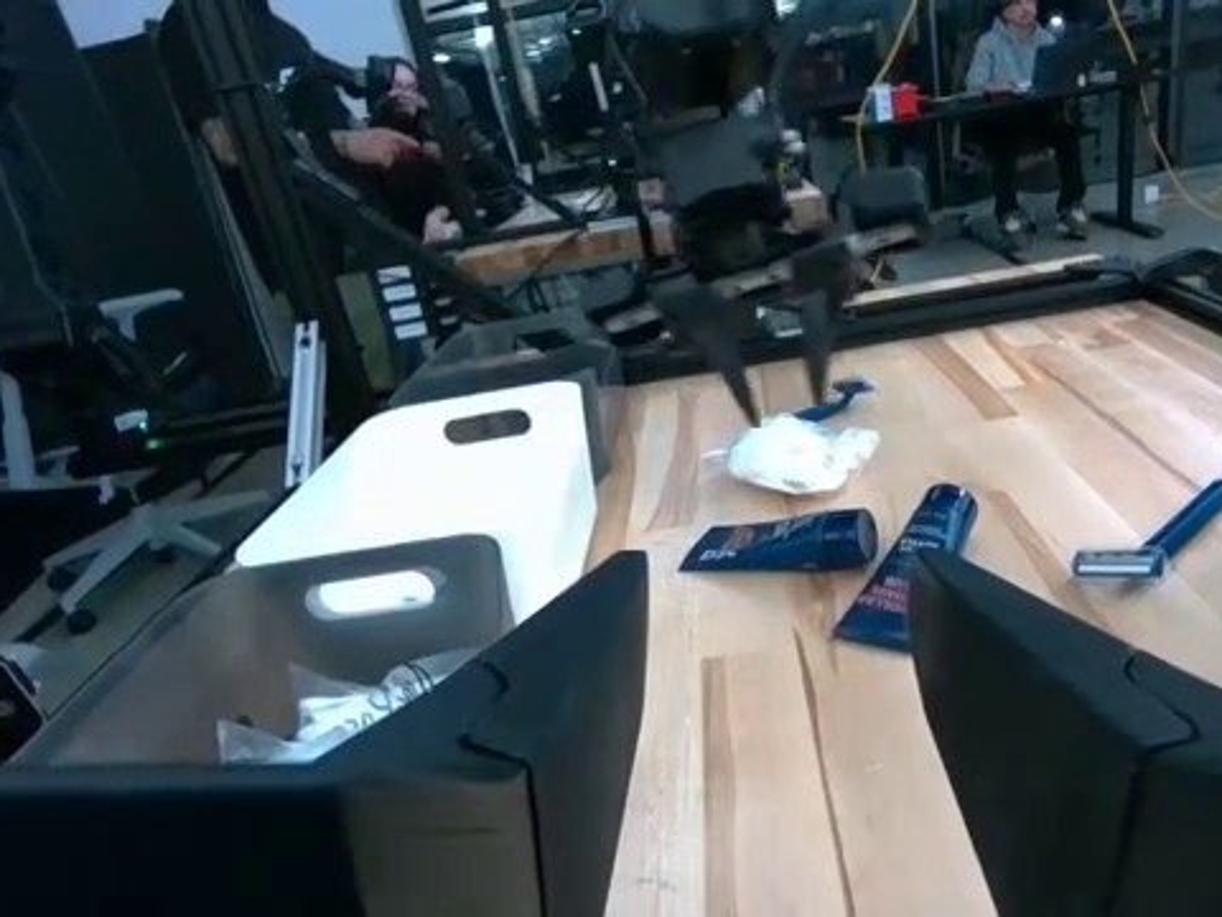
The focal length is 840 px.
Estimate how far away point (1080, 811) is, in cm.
6.9
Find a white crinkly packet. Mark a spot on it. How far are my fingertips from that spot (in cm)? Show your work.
Where the fingertips would meet: pixel (800, 602), depth ~ 10.9 cm
White crinkly packet: pixel (795, 457), depth ~ 51.0 cm
Forward = object depth - fingertip depth = 51.0 - 10.9 = 40.1 cm
Right of the fingertips ~ 3.6 cm
Down from the fingertips ~ -2.1 cm
Distance = sqrt(forward**2 + right**2 + down**2) = sqrt(40.1**2 + 3.6**2 + (-2.1)**2) = 40.3 cm
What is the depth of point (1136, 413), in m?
0.530
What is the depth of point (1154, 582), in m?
0.373
